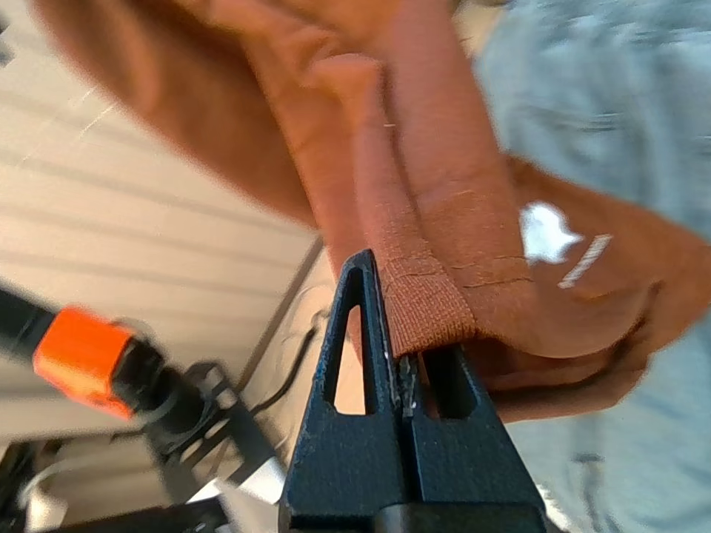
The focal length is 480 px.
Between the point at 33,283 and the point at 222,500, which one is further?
the point at 33,283

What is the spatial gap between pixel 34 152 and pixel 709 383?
4.197 ft

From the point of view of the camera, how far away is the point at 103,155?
3.754 feet

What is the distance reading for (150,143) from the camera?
3.896ft

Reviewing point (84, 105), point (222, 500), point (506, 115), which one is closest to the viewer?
point (222, 500)

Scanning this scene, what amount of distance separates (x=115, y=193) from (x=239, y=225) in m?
0.361

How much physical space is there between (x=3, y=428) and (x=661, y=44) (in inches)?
64.53

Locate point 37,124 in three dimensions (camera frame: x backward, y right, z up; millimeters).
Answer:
(-1038, -710, 316)

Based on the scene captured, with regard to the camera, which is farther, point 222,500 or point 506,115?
point 506,115

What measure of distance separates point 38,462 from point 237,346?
69.2 centimetres

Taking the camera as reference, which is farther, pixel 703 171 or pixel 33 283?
pixel 33 283

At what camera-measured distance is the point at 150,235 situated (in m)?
1.323

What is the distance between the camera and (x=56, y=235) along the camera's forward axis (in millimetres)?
1202

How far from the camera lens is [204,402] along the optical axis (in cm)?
66.9

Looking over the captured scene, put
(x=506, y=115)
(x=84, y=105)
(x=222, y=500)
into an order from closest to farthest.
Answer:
(x=222, y=500) → (x=506, y=115) → (x=84, y=105)

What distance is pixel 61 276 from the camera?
1.273 meters

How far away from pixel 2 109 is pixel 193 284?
68.0 cm

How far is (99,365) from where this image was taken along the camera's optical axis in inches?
21.75

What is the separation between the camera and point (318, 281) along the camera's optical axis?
177.6cm

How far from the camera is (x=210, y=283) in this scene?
1.521 meters

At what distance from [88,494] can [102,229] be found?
798 millimetres

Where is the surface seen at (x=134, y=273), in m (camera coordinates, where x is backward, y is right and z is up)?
(-1.366, -0.642, -0.021)

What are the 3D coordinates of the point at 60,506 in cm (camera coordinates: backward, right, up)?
(-121.8, -77.5, -63.1)
